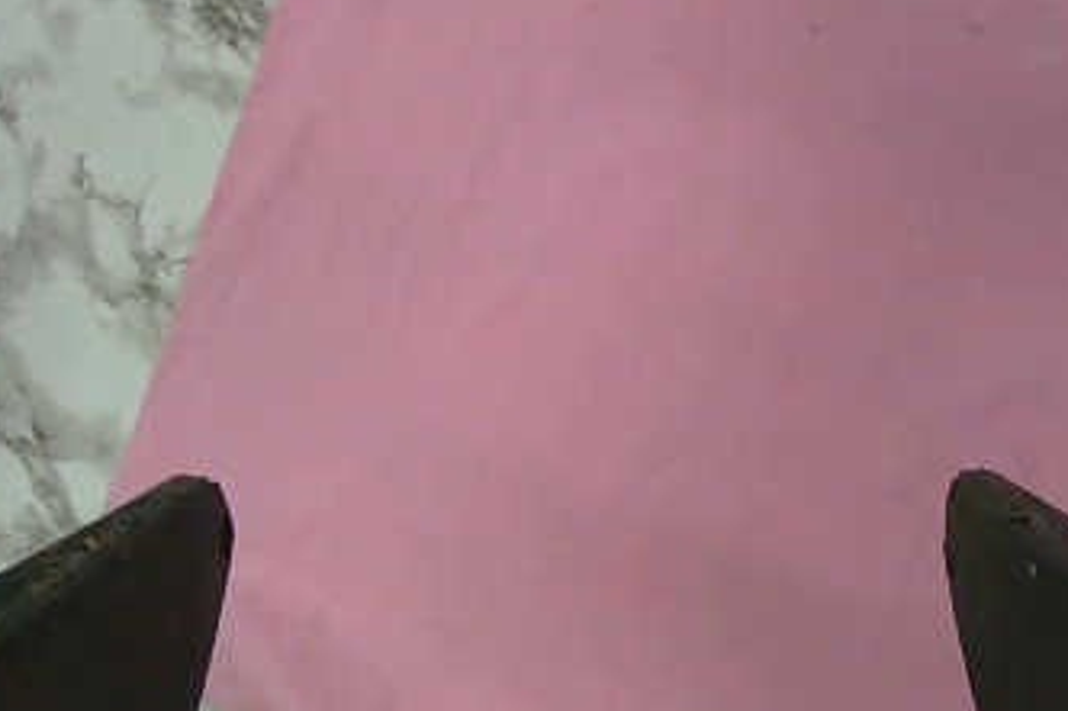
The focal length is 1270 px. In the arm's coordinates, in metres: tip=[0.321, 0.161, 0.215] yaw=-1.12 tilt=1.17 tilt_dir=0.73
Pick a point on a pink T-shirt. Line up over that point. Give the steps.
Pink T-shirt: at (905, 20)
Going straight down, the gripper lands at: (1040, 556)
Gap right in the image ≈ -0.024 m
Gap up in the image ≈ 0.146 m
Image right, in the arm's axes = (cos(yaw), sin(yaw)) = (cos(-1.12), sin(-1.12)) = (0.436, -0.900)
Image up, in the arm's axes = (-sin(yaw), cos(yaw)) = (0.900, 0.436)
Move = gap right · image right + gap up · image up = -0.024 · (0.436, -0.900) + 0.146 · (0.900, 0.436) = (0.121, 0.085) m
Target = tip + move = (0.321, 0.161) + (0.121, 0.085) = (0.442, 0.246) m
Distance to move = √(0.121² + 0.085²) = 0.148 m
Already lined up (within 0.02 m)? 0.148 ≥ 0.02, so no
